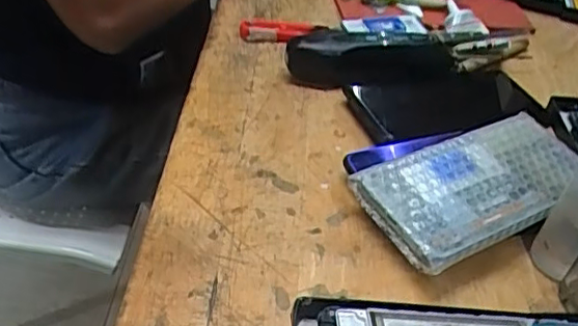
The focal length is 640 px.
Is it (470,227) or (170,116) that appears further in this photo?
(170,116)

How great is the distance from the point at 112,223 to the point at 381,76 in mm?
400

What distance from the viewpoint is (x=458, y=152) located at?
40.9 cm

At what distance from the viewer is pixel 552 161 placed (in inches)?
16.48

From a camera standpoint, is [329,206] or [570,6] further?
[570,6]

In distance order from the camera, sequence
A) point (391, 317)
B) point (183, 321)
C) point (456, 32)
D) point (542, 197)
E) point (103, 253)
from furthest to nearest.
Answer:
point (103, 253) → point (456, 32) → point (542, 197) → point (183, 321) → point (391, 317)

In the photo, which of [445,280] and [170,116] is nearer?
[445,280]

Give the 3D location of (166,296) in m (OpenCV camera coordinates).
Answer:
(-0.066, 0.072, 0.348)

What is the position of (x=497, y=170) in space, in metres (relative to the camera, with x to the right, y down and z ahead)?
(0.134, 0.005, 0.404)

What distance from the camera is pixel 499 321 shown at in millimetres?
310

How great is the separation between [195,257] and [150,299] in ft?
0.116

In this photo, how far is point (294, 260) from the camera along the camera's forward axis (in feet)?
1.242

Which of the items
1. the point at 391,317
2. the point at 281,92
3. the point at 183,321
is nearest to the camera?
the point at 391,317

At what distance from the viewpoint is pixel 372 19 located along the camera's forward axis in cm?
52.5

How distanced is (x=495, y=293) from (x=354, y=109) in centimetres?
16.4

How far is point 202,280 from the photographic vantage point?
35.7 centimetres

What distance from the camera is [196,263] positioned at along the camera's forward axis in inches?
14.40

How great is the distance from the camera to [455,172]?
0.396 m

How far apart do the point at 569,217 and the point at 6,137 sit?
52.4 centimetres

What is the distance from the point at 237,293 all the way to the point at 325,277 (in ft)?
0.172

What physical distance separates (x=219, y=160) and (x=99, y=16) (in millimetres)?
159

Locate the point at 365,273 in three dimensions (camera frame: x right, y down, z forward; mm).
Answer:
(46, 66, 381)

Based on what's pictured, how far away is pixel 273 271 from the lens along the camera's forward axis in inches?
14.57
